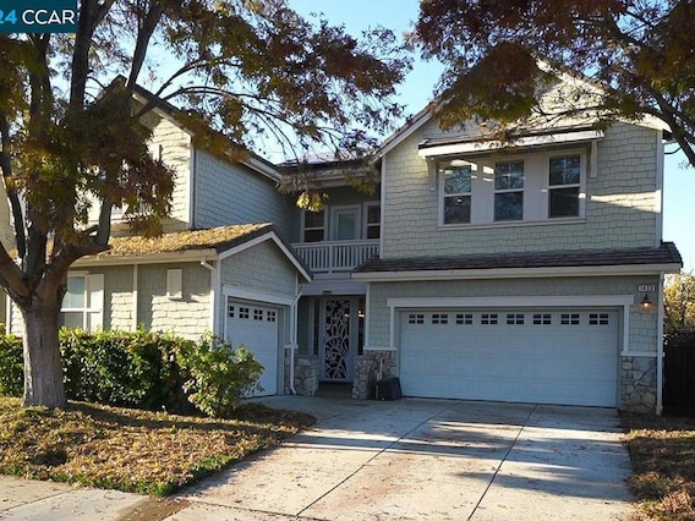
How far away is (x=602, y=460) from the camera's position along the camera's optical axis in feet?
28.4

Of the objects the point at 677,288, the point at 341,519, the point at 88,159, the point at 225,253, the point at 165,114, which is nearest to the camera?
the point at 341,519

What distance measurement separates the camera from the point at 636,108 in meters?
8.78

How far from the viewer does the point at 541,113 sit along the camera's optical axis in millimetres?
9825

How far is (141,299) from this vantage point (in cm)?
1408

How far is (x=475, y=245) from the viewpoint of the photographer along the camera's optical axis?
1534 centimetres

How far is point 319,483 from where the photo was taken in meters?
7.26

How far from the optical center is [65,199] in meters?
8.34

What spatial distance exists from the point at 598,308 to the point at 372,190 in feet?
19.5

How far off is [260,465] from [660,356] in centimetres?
903

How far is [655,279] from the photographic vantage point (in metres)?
13.3

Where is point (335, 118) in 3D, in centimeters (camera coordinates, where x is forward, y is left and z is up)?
(1037, 19, 228)

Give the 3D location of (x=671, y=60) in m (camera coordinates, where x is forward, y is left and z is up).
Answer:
(7.27, -3.61, 2.23)

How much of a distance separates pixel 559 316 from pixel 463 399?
113 inches

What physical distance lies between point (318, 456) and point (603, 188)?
9.27 meters

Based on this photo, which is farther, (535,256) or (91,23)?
(535,256)

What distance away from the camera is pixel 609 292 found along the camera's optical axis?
13682mm

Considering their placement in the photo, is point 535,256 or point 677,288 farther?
point 677,288

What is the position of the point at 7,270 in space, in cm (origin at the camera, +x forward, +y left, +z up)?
(1000, 530, -16)

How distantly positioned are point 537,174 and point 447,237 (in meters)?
2.54

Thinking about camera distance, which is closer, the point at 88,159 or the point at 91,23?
the point at 88,159

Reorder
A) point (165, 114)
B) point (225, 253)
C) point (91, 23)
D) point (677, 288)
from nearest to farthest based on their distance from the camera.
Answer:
point (91, 23) < point (225, 253) < point (165, 114) < point (677, 288)

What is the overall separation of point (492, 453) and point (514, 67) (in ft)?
16.7
